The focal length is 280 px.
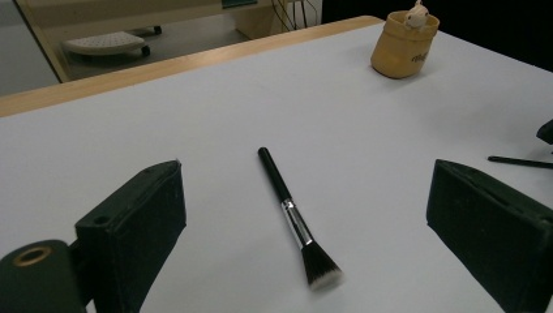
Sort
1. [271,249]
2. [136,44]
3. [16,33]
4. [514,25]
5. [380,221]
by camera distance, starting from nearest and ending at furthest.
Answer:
[271,249] → [380,221] → [514,25] → [16,33] → [136,44]

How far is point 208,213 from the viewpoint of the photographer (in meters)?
0.25

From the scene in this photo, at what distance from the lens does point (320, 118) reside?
35.5 centimetres

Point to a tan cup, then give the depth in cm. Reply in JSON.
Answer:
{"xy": [403, 46], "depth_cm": 40.2}

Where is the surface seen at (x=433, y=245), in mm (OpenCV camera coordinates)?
(130, 74, 233)

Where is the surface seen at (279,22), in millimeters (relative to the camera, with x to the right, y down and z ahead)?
(16, -800, 1692)

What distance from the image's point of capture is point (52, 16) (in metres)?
1.10

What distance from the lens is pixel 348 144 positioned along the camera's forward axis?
322mm

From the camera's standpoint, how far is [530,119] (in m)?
0.37

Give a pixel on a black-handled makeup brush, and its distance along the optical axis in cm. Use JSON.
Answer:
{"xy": [296, 222], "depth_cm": 23.5}

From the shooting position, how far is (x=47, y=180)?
267 mm

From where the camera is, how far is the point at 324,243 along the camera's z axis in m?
0.23

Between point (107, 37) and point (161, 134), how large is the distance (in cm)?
175.3

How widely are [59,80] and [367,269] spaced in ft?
4.89

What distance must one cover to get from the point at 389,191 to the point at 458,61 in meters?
0.36

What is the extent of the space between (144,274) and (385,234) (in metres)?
0.21

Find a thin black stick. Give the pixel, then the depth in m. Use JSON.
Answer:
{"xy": [522, 162], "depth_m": 0.306}

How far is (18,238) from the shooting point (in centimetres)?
22.4

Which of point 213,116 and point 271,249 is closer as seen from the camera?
point 271,249

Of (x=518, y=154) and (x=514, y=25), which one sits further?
(x=514, y=25)
